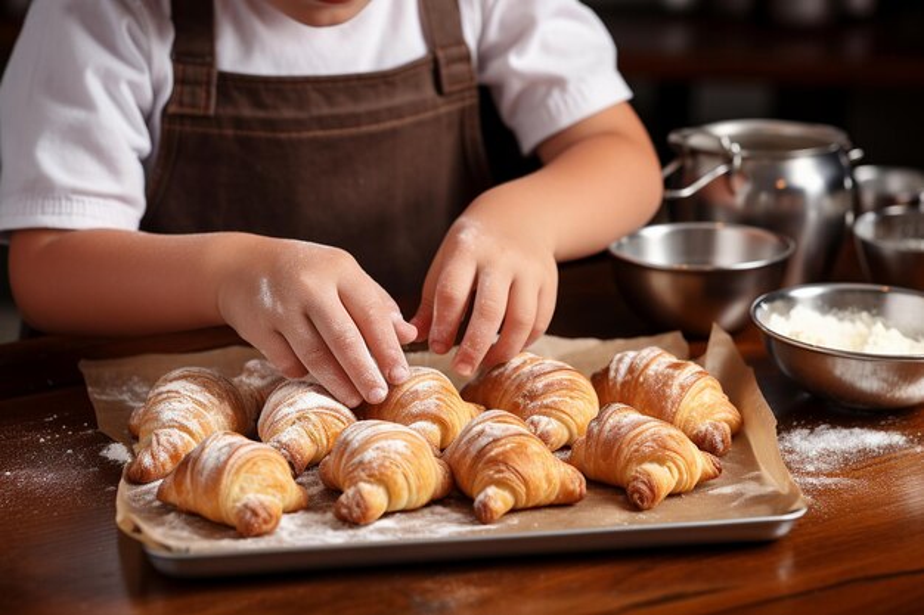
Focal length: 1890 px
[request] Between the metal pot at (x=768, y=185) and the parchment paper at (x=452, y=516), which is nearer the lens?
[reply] parchment paper
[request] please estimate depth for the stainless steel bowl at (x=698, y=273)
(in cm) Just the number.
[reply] 144
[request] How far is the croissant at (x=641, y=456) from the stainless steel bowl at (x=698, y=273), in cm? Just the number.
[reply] 30
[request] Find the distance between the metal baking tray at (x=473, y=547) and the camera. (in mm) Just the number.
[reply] 1101
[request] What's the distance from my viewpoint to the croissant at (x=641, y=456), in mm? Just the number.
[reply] 1170
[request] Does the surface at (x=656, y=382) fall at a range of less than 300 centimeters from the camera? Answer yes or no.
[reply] yes
